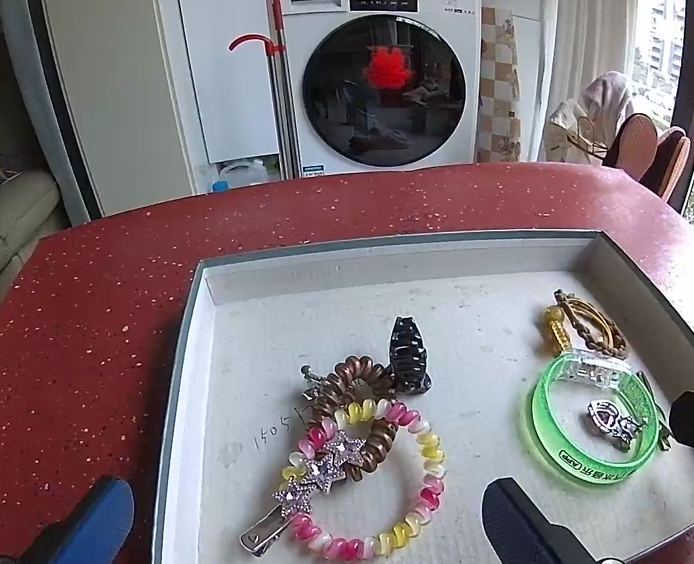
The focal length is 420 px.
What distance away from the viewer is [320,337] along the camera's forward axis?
0.236 m

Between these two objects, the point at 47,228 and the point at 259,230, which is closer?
the point at 259,230

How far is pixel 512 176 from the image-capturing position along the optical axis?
17.51 inches

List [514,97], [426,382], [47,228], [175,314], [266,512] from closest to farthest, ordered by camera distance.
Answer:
[266,512] → [426,382] → [175,314] → [47,228] → [514,97]

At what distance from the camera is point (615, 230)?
35.9cm

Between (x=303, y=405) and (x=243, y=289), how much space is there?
0.095 meters

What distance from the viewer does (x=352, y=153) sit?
4.179 ft

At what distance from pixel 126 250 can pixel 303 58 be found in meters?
0.961

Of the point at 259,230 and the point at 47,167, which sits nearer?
the point at 259,230

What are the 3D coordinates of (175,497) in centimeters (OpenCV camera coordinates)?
(-6.5, 8.1, 13.5)

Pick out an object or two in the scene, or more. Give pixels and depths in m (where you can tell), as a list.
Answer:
- pink-and-yellow coil tie (409, 505)
- tray (192, 329): 0.210 m
- brown coil tie (356, 384)
- star clip (301, 492): 0.144 m

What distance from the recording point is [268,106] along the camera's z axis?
1.180 metres

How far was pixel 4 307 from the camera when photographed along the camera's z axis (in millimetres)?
286

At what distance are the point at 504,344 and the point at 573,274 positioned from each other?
0.364 ft

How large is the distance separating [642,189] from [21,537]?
2.309ft

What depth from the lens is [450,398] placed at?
0.199 metres

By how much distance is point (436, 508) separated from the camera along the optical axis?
0.147 m

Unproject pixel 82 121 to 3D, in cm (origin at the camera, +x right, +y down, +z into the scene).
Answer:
(-60.4, -41.6, 80.0)
